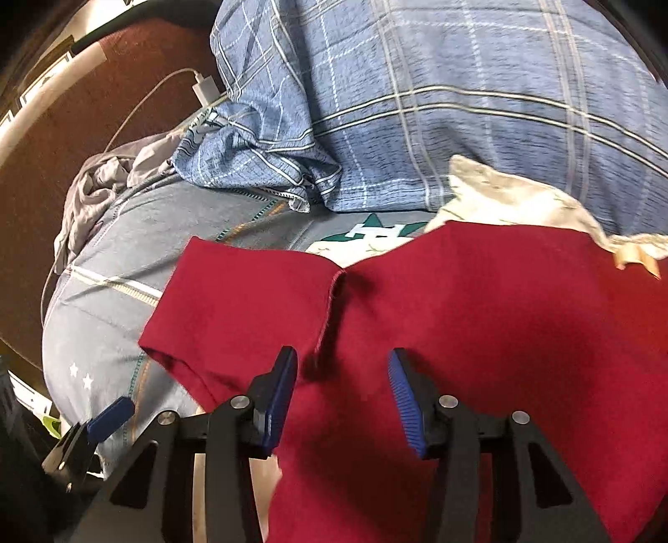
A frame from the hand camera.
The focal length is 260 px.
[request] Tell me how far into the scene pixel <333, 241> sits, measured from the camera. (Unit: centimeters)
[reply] Depth: 25.7 centimeters.
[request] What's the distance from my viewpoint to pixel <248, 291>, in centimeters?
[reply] 16.7 centimeters or so.
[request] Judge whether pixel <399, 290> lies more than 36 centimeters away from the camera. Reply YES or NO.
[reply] NO
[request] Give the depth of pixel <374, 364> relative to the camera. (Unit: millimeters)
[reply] Depth: 123 millimeters.
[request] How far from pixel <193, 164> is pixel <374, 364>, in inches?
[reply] Estimated: 11.6 inches.
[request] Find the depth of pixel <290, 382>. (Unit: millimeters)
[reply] Close to 94 millimeters.
